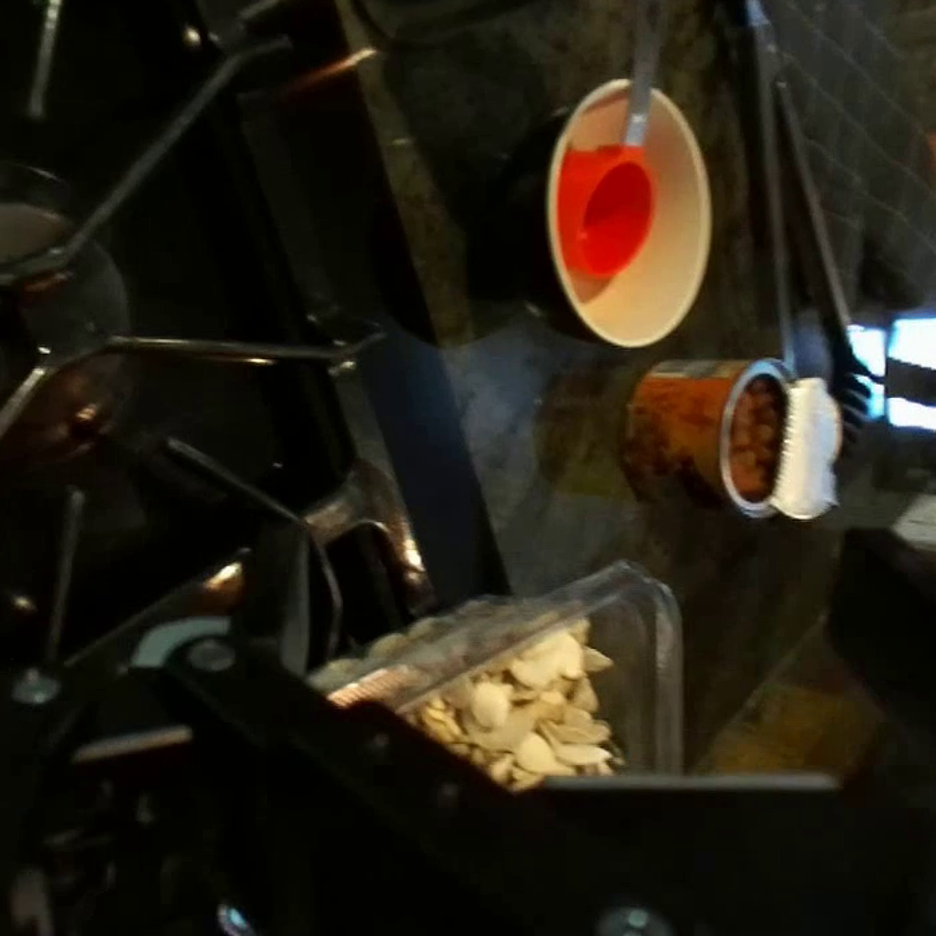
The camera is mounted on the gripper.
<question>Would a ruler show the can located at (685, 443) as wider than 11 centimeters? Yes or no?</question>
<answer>No.</answer>
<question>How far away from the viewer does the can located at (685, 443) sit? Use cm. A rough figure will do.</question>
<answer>51 centimeters.</answer>
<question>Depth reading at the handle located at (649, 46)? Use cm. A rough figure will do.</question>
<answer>42 centimeters.</answer>
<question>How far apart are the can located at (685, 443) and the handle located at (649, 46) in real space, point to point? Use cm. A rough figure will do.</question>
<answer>19 centimeters.</answer>
